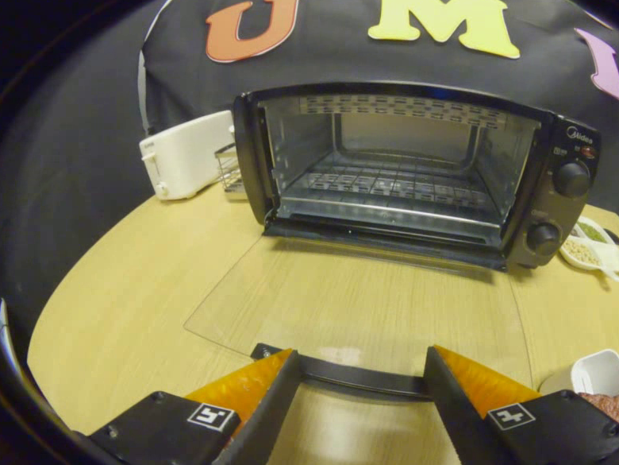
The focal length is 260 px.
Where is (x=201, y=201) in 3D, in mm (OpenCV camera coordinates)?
(-223, -75, 488)

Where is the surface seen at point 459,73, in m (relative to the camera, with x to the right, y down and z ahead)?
(0.302, -0.433, 0.392)

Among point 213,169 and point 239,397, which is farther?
point 213,169

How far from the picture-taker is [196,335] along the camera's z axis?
0.206 metres

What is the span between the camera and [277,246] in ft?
1.041

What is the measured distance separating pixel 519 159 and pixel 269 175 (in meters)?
0.252

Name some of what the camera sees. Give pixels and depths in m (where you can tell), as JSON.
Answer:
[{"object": "wire basket", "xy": [229, 168]}, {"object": "wire rack", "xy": [397, 183]}, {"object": "white toaster", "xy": [187, 155], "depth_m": 0.441}, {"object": "small white cup", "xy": [592, 373]}, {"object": "black toaster oven", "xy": [548, 195], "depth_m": 0.145}]

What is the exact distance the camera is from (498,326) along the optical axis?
166mm

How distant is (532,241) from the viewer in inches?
6.73

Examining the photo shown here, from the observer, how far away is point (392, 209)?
26.5 cm

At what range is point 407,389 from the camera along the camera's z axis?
12.0 cm

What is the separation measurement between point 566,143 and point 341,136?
36.9 cm

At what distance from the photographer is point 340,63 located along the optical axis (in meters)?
0.472

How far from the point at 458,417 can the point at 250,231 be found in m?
0.338

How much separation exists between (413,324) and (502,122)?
22.5 cm

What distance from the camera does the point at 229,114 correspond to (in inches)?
20.42

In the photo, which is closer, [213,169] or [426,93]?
[426,93]
